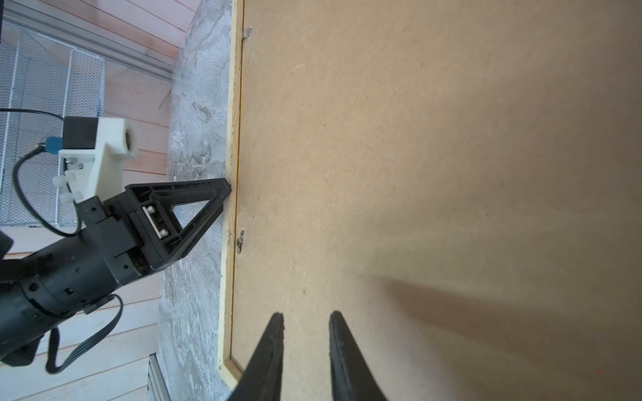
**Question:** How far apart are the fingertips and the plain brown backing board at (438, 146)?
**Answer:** about 0.09 metres

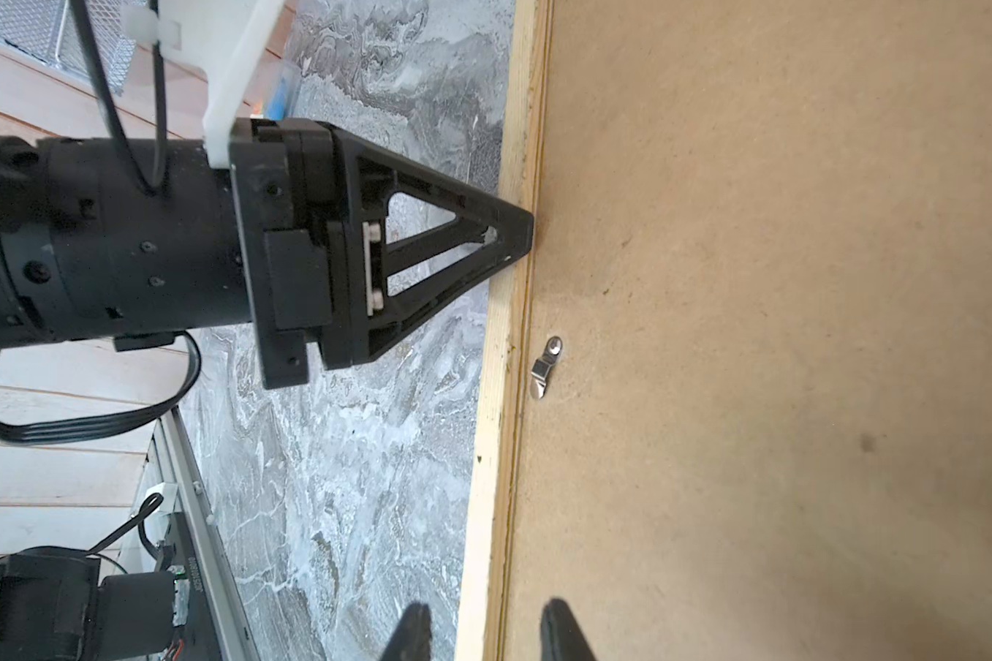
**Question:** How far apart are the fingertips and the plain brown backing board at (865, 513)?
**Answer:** about 0.09 metres

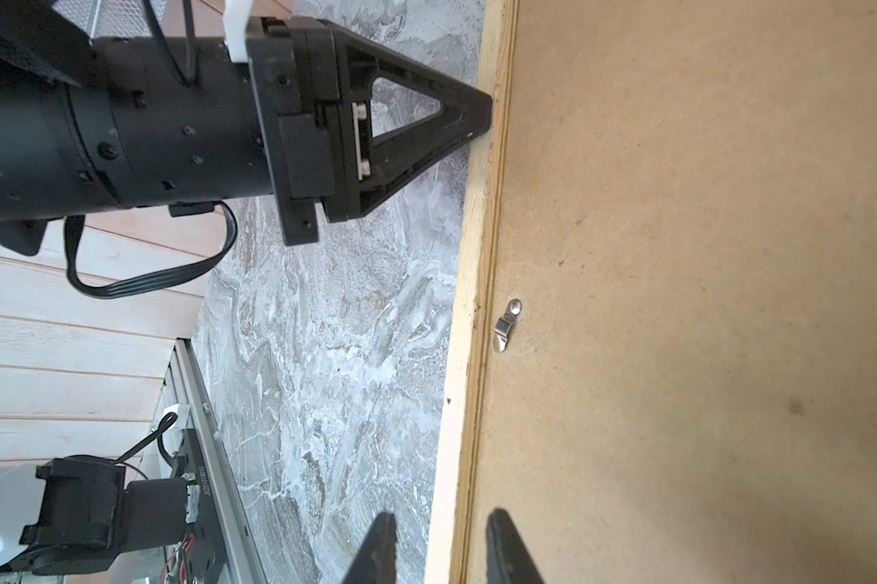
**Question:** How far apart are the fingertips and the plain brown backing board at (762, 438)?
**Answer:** about 0.10 metres

